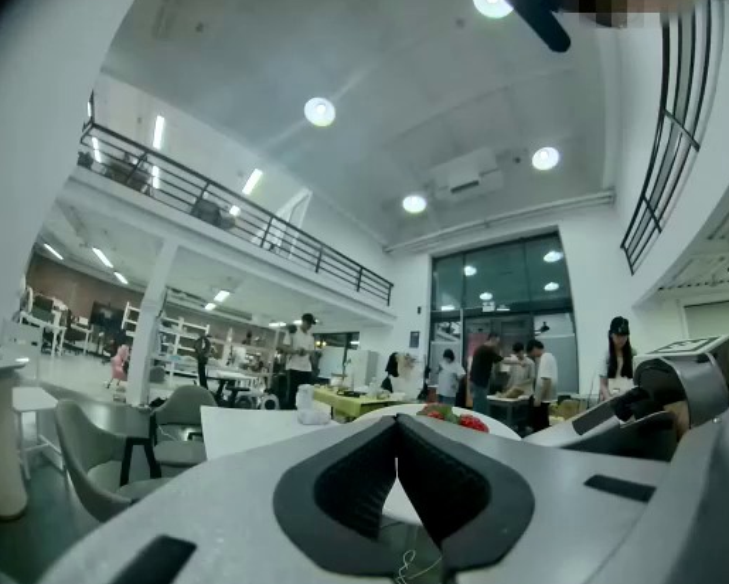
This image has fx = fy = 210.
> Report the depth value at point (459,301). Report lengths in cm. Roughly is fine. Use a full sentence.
From where the picture was taken, point (459,301) is about 575 centimetres away.
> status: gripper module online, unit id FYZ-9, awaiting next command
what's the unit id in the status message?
it's FYZ-9
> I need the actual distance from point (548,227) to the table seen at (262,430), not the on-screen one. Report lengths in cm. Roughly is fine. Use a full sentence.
Measured point to point, point (548,227) and the table seen at (262,430) are 674 centimetres apart.
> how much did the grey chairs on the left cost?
i can't tell what the chairs cost from a photo.
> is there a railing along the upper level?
yes, a dark railing runs along the upper level.
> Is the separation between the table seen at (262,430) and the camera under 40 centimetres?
no
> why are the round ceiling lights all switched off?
they're actually on
